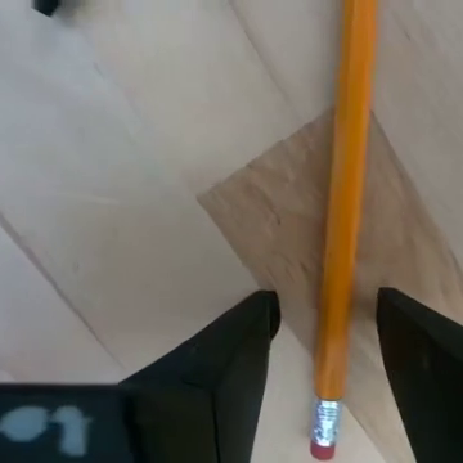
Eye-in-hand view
the orange pencil position wrt fingertips	right: 0.1 in, up: 1.1 in, back: 0.5 in
